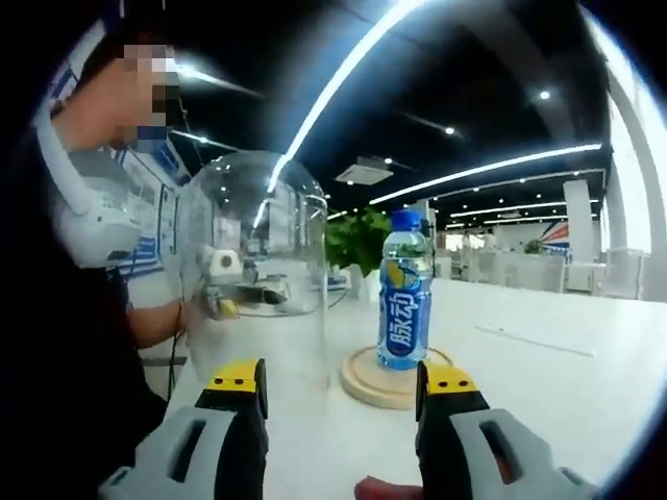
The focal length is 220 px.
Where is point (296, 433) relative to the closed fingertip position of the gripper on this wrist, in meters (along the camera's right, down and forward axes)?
(-0.055, 0.116, 0.031)

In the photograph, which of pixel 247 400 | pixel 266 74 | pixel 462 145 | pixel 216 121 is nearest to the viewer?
pixel 247 400

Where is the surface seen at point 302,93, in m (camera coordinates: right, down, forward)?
(-0.489, -2.013, 2.155)

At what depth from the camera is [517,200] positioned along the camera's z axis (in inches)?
164.46

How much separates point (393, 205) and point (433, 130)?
2.749 meters

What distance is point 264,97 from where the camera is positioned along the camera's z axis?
2.162 metres

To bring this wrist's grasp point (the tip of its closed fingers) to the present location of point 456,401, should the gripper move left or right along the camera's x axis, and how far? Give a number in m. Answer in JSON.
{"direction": "right", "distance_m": 0.032}

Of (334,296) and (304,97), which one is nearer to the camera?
(334,296)

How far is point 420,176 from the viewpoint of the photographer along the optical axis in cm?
423.9

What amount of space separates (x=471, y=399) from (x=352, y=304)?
66.0 centimetres

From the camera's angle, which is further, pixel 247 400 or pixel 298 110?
pixel 298 110

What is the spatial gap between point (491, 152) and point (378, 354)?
13.402 feet

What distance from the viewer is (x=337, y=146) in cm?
348.2

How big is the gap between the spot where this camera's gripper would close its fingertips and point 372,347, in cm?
23.9

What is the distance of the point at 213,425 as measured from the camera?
0.048 meters

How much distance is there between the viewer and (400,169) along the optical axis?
4040 mm

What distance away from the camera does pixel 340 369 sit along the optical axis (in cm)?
29.8

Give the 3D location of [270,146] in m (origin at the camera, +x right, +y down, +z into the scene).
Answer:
(-1.244, -1.901, 3.347)

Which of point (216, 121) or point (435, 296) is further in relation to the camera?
point (216, 121)

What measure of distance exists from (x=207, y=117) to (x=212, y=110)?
17.3cm

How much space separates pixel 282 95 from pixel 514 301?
3.017 metres

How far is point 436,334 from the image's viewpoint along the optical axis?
418mm

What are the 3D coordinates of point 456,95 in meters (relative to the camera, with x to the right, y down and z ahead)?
(1.415, -1.989, 1.912)

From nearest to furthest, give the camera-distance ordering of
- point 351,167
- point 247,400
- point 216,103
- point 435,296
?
point 247,400 < point 435,296 < point 216,103 < point 351,167

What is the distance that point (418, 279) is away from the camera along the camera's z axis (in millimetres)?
251

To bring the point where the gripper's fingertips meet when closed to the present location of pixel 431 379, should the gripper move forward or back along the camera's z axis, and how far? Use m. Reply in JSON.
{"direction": "back", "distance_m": 0.050}

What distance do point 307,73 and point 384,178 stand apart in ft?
9.080
